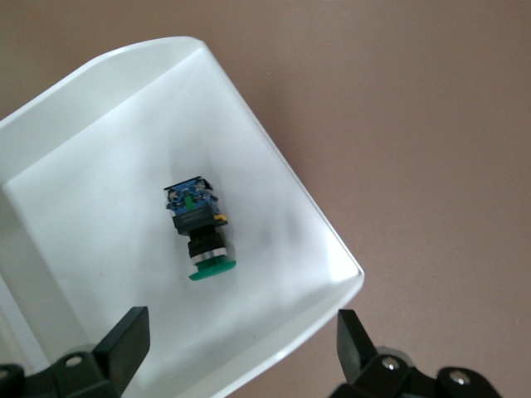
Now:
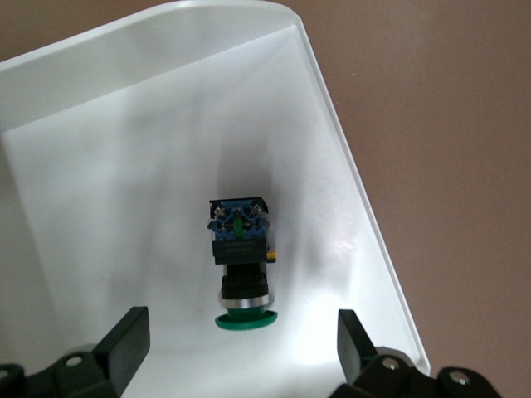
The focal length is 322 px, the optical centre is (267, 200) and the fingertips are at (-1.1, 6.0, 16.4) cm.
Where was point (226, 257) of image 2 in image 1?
[185, 226]
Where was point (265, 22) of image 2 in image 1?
[175, 53]
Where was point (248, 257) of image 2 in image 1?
[201, 221]
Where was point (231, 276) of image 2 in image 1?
[192, 239]
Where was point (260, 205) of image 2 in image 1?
[201, 182]
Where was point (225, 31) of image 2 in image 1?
[146, 67]
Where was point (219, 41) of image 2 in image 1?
[144, 75]
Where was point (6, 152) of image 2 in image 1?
[9, 197]
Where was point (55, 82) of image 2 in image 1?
[34, 134]
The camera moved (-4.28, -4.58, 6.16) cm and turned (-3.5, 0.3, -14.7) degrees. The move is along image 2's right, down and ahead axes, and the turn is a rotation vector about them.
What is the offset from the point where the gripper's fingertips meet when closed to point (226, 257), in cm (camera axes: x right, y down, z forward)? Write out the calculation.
Match in image 1: (185, 226)
Lens distortion: small
Without the rotation = (185, 226) rotated by (3.5, -0.3, 14.7) degrees = (182, 185)
Shift in y = 185 - 257 = -72 px
Pixels from centre = 185 - 200 = -15 px
Depth = (focal length × move down - pixels from centre × move ahead) / shift = (322 × (-4.58) - (-15) × 6.16) / (-72) = (-1474.76 - (-92.4)) / (-72) = -1382.36 / (-72) = 19.2 cm
Right of the camera = (x - centre x) × depth / focal length = (226 - 267) × 19.2 / 322 = -2.4 cm
Down from the camera = (y - centre y) × depth / focal length = (257 - 200) × 19.2 / 322 = 3.4 cm
Offset = (right, down, depth) - fingertips = (-2.4, 3.4, 19.2) - (-1.1, 6.0, 16.4) = (-1.3, -2.6, 2.8) cm
Is that point where the fingertips would close? no
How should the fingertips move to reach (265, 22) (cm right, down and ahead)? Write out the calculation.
Match in image 1: (175, 53)
Lens distortion: small
Without the rotation = (175, 53) rotated by (3.5, -0.3, 14.7) degrees = (214, 9)
Shift in x = 214 - 265 = -51 px
Pixels from centre = 214 - 267 = -53 px
Depth = (focal length × move right - pixels from centre × move ahead) / shift = (322 × (-4.28) - (-53) × 6.16) / (-51) = (-1378.16 - (-326.48)) / (-51) = -1051.68 / (-51) = 20.6 cm
Right of the camera = (x - centre x) × depth / focal length = (265 - 267) × 20.6 / 322 = -0.1 cm
Down from the camera = (y - centre y) × depth / focal length = (22 - 200) × 20.6 / 322 = -11.4 cm
Offset = (right, down, depth) - fingertips = (-0.1, -11.4, 20.6) - (-1.1, 6.0, 16.4) = (1.0, -17.4, 4.2) cm
Is that point where the fingertips would close? no
